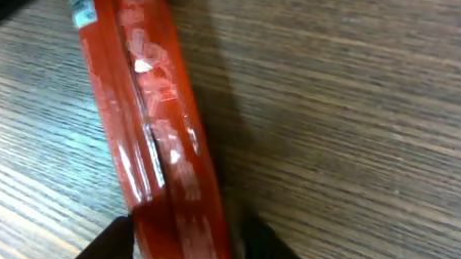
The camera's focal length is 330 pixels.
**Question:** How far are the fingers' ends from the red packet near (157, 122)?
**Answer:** Around 3.4cm, I'd say.

